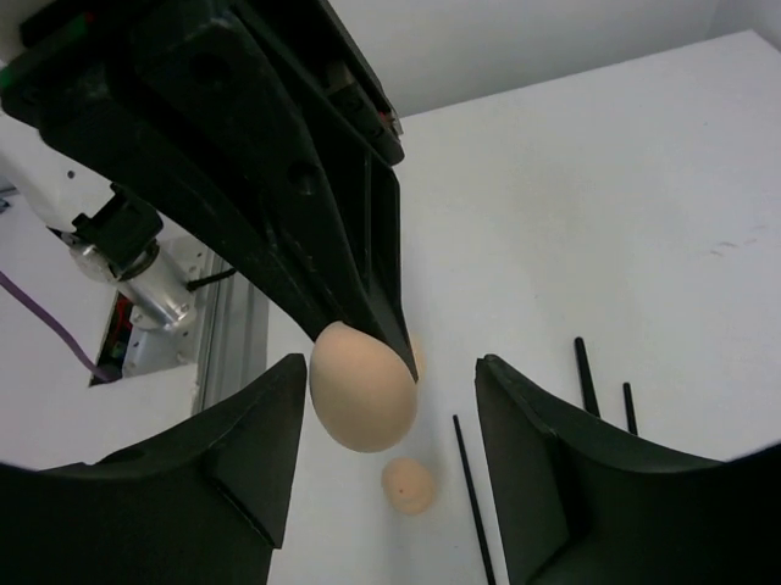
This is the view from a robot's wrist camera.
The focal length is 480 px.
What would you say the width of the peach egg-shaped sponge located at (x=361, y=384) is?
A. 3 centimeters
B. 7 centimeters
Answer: A. 3 centimeters
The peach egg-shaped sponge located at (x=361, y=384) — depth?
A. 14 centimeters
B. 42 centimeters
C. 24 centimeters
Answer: A. 14 centimeters
